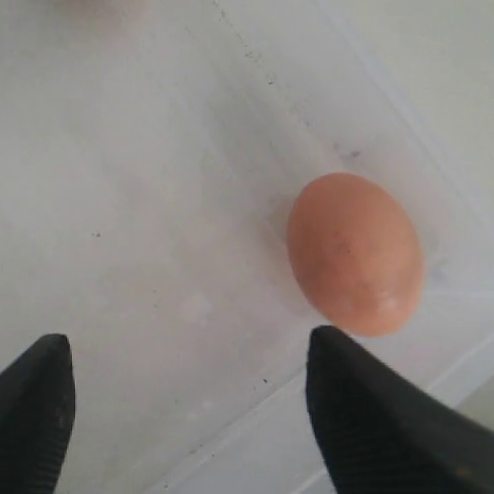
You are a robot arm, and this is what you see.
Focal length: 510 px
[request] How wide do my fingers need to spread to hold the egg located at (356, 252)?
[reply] The egg located at (356, 252): about 4.6cm.
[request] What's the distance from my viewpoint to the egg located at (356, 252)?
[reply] 16.5cm or so.
